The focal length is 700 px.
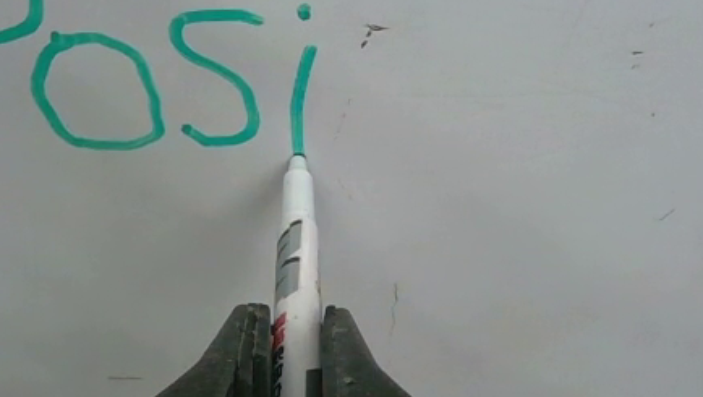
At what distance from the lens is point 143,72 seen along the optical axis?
0.577 feet

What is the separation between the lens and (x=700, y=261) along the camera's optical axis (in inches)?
9.22

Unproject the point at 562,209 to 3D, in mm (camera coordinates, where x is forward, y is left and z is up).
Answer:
(216, -64, -4)

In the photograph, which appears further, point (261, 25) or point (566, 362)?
point (566, 362)

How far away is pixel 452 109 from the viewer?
0.193 metres

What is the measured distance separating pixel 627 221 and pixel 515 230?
3.6 centimetres

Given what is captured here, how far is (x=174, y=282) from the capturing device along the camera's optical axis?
0.212 metres

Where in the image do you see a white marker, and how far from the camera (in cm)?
(289, 251), 15.7 cm

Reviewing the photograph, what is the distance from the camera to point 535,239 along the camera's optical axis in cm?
22.1

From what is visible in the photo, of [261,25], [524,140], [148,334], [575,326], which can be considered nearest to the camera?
[261,25]

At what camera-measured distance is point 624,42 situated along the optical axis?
18.9 cm

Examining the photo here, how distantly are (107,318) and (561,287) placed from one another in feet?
0.483

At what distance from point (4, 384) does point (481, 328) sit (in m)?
0.161

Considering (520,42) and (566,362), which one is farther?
(566,362)

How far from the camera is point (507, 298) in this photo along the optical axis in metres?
0.233

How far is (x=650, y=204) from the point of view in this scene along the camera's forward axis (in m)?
0.219

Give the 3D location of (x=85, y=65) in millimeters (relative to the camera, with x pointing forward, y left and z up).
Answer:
(173, 66, 33)

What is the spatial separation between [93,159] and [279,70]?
56 mm
